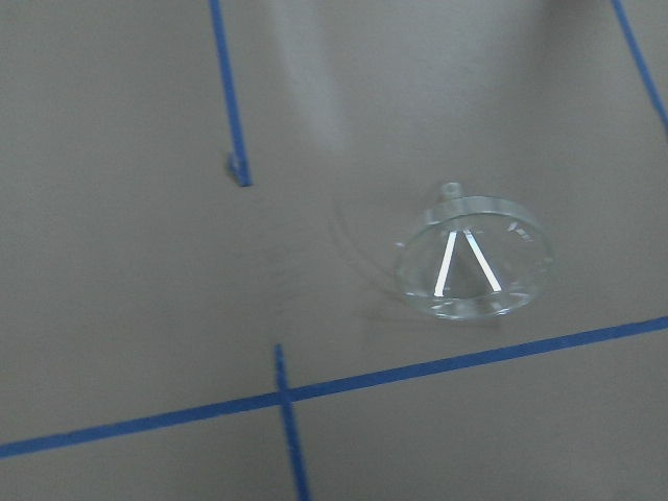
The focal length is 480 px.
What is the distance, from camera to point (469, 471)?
0.366m

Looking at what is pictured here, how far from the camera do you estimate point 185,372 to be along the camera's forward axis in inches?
14.59

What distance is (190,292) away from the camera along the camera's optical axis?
1.267ft

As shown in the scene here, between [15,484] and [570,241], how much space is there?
474mm

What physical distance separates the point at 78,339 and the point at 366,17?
0.383 metres

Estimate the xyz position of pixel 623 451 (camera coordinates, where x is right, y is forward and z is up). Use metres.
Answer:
(0.226, 0.377, -0.156)

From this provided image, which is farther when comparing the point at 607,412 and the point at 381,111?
the point at 381,111

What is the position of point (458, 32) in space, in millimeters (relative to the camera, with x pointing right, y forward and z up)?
(120, 465, 211)

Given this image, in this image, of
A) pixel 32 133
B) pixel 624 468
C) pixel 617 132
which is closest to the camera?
pixel 624 468

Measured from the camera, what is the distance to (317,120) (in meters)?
0.433

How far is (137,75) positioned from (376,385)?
342mm

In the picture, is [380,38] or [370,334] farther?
[380,38]

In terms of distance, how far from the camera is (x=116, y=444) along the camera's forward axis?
35.6 cm

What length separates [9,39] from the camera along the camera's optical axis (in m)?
0.437

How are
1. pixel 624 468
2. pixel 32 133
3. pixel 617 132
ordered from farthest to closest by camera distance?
pixel 617 132 → pixel 32 133 → pixel 624 468

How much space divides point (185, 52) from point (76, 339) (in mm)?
268

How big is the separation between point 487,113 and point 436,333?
0.209 m

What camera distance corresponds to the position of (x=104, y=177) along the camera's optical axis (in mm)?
408

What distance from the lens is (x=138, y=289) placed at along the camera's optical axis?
384 millimetres

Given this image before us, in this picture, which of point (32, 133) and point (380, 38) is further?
point (380, 38)

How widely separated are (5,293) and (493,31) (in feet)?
1.599

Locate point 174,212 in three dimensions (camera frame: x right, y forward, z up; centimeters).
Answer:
(-13.2, 40.3, 3.3)

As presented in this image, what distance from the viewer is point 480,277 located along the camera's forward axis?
40.4 centimetres
